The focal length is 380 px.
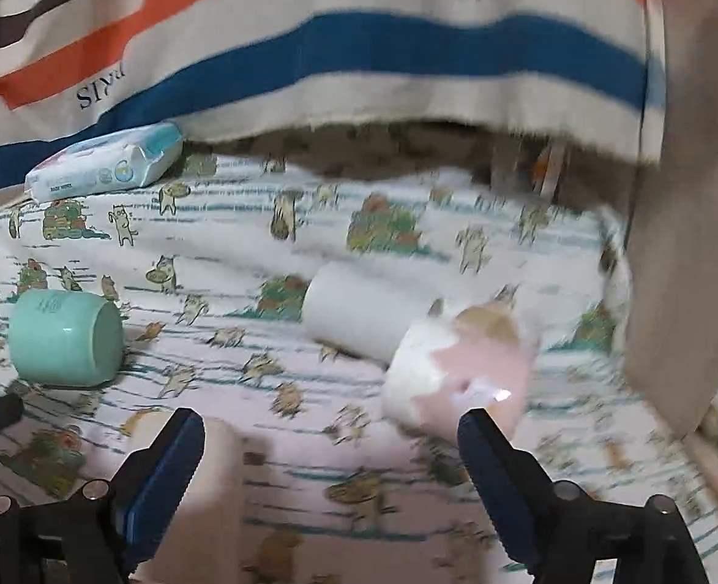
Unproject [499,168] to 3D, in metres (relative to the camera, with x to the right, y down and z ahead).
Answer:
(0.155, -0.135, 0.377)

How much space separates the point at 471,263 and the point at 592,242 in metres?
0.165

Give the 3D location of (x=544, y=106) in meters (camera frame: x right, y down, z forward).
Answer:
(0.165, -0.164, 0.275)

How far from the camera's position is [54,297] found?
24.5 cm

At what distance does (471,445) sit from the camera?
0.321 ft

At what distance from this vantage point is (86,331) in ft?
0.796

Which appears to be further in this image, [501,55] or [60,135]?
[60,135]

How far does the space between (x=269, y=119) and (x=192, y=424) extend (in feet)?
1.211

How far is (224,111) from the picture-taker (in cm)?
38.6

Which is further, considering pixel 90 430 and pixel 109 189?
pixel 109 189

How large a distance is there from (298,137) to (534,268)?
0.353m

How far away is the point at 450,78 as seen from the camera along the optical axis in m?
0.345

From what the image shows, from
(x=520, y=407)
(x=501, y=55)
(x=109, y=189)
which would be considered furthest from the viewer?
(x=109, y=189)

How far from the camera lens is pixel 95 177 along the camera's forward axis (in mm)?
344

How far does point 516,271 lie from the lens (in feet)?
1.320

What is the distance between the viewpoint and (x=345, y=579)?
15.9 centimetres

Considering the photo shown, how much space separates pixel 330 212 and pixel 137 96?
0.319 metres
